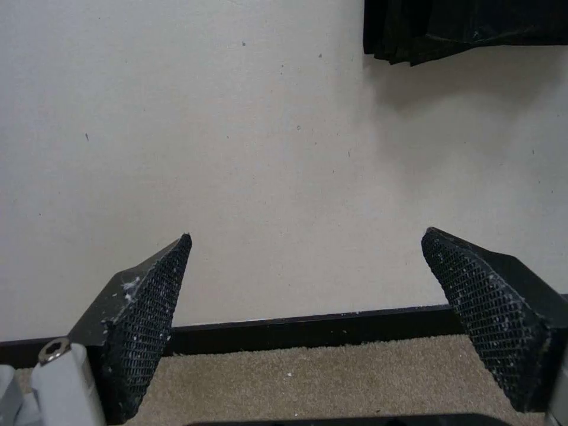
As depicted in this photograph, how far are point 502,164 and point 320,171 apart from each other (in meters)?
0.285

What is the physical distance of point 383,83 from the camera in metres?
0.412

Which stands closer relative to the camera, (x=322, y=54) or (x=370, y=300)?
(x=322, y=54)

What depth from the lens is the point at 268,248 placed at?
0.511 meters

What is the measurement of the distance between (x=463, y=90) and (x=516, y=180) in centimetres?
15.3

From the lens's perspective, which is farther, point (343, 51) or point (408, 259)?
point (408, 259)

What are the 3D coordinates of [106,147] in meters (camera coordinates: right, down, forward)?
(-0.280, -0.083, 0.455)

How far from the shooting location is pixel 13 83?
0.425m

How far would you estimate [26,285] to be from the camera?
0.548m

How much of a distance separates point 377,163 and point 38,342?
71.0cm

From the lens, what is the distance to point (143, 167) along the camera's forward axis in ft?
1.525

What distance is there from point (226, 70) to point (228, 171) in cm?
11.6

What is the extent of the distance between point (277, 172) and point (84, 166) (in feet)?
1.032

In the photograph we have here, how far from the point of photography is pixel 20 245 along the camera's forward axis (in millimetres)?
518

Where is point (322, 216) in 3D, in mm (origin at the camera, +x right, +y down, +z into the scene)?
(66, -1, 488)

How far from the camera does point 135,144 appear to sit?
1.484 ft

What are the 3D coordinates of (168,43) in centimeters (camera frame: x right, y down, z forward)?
(-16.0, -18.3, 40.2)

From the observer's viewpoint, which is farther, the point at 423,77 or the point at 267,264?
the point at 267,264

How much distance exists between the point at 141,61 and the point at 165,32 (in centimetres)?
4.9

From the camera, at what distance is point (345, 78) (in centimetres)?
41.2

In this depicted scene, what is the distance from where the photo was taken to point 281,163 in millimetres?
458
